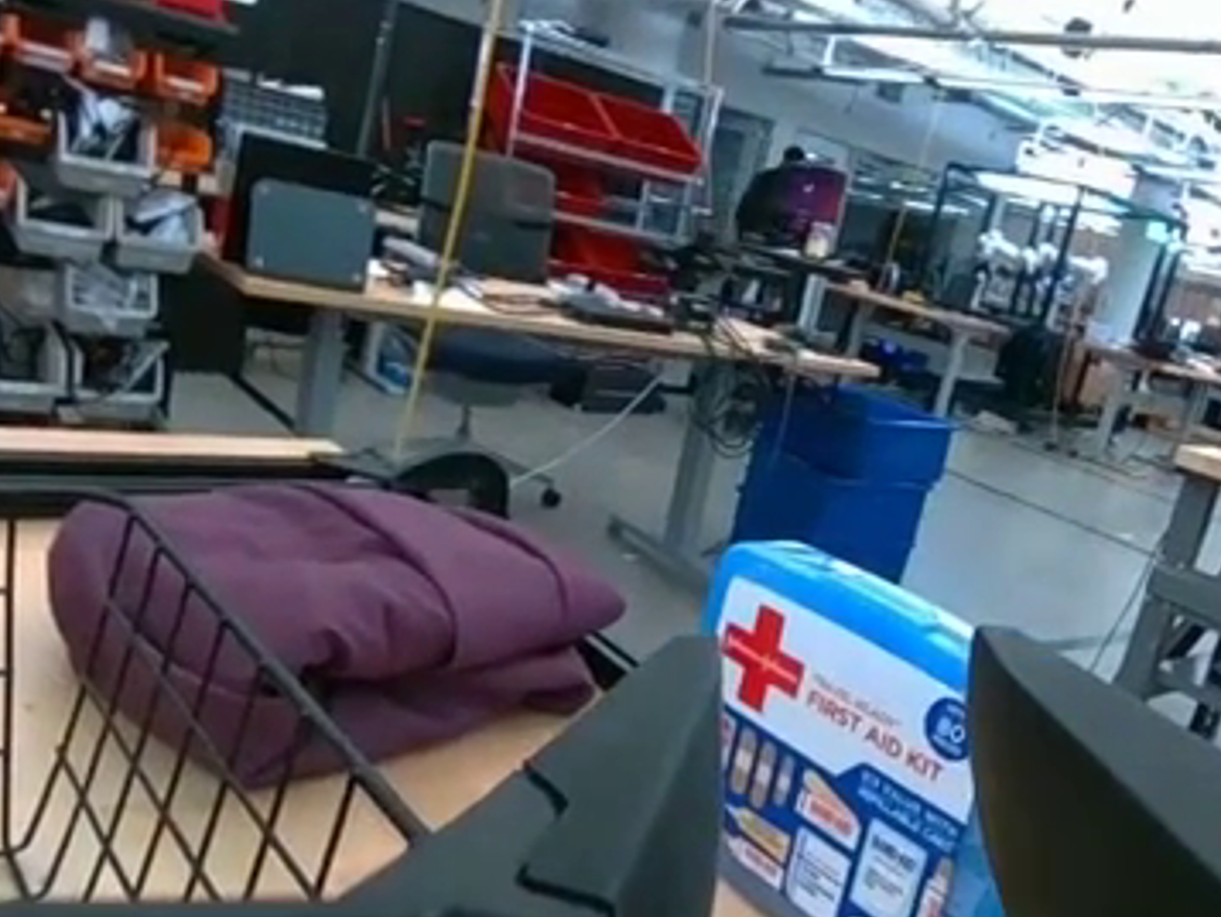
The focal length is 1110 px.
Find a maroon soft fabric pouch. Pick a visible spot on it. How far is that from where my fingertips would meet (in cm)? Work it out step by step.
Where the fingertips would meet: pixel (840, 675), depth ≈ 10.9 cm
Maroon soft fabric pouch: pixel (333, 634), depth ≈ 44.5 cm
Ahead = object depth - fingertip depth = 44.5 - 10.9 = 33.6 cm
Right of the fingertips ≈ -17.1 cm
Down from the fingertips ≈ 4.1 cm
Total distance = √(ahead² + right² + down²) = √(33.6² + (-17.1)² + 4.1²) = 37.9 cm
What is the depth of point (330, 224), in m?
2.183
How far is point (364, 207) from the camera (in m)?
2.215
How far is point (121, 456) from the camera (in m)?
0.713
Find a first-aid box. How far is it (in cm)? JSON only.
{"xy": [829, 771], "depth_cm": 41.3}
